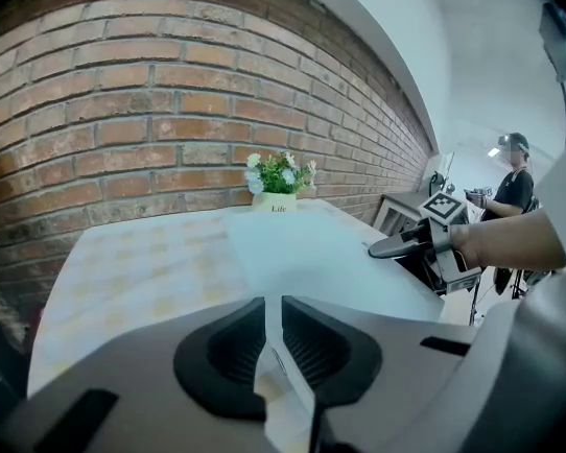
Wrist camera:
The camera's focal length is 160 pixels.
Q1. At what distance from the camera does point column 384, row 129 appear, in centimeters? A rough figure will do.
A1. 73 cm.

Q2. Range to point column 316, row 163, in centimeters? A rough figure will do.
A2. 56 cm.

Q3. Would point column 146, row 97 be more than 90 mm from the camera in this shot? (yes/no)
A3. Yes.

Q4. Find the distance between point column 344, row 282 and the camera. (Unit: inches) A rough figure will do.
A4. 8 in.

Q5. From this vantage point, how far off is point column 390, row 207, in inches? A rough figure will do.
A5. 42 in.

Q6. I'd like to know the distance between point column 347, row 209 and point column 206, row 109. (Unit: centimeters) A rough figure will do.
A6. 80 cm.

